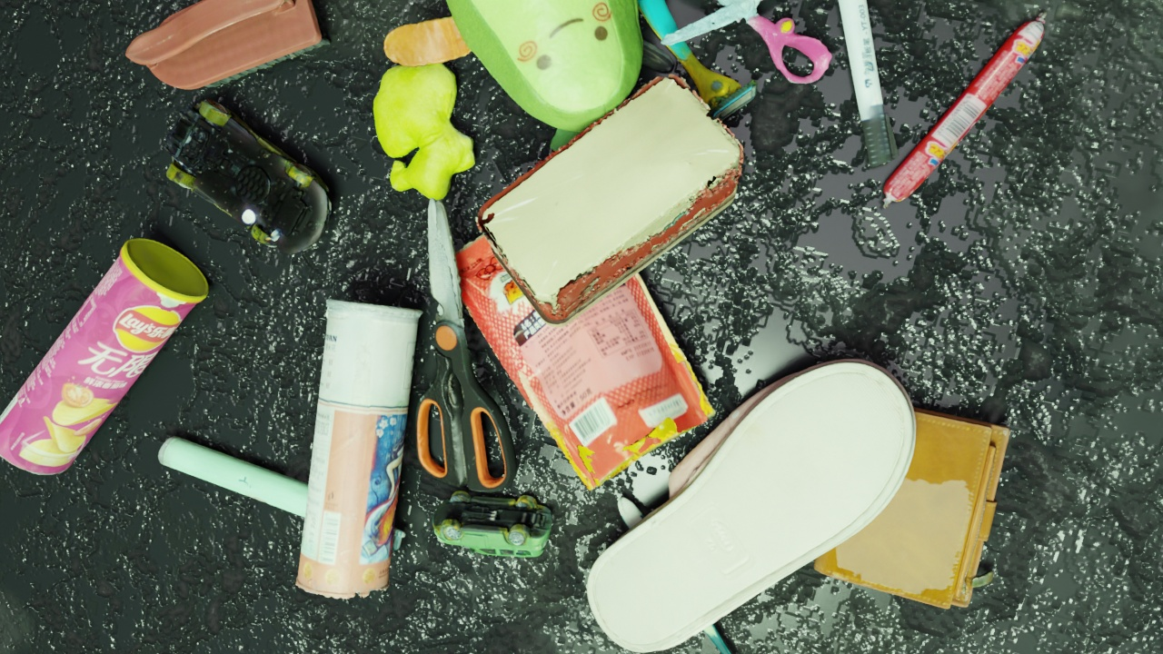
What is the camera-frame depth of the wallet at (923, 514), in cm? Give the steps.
Edges: (937, 413), (891, 594)
Physical size across the view ≈ 12.9 cm
Size in pixels = √((937 - 891)² + (594 - 413)²) = 187 px
Focal length ≈ 830 px
Distance = focal length · physical size / size in pixels = 830 · 12.9 / 187 = 57.3 cm
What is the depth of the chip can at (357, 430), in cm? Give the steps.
Edges: (374, 305), (340, 598)
Physical size across the view ≈ 22.3 cm
Size in pixels = √((374 - 340)² + (598 - 305)²) = 295 px
Distance = focal length · physical size / size in pixels = 830 · 22.3 / 295 = 62.7 cm
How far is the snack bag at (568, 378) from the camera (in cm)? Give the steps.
Edges: (478, 237), (621, 471)
Physical size across the view ≈ 20.0 cm
Size in pixels = √((621 - 478)² + (471 - 237)²) = 274 px
Distance = focal length · physical size / size in pixels = 830 · 20.0 / 274 = 60.6 cm
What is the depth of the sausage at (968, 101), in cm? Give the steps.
Edges: (1044, 18), (885, 204)
Physical size across the view ≈ 16.3 cm
Size in pixels = √((1044 - 885)² + (204 - 18)²) = 245 px
Distance = focal length · physical size / size in pixels = 830 · 16.3 / 245 = 55.2 cm
